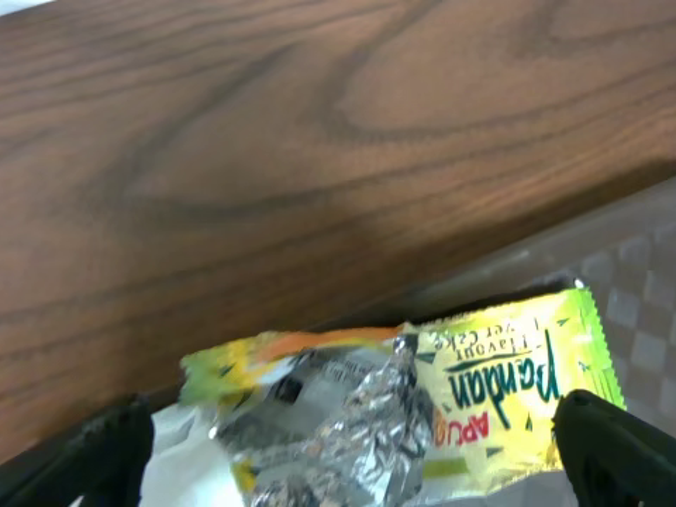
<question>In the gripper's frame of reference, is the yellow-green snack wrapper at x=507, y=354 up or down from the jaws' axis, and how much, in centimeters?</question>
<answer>down: 2.7</answer>
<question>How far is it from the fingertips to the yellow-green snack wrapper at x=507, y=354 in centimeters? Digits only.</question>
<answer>8.1</answer>
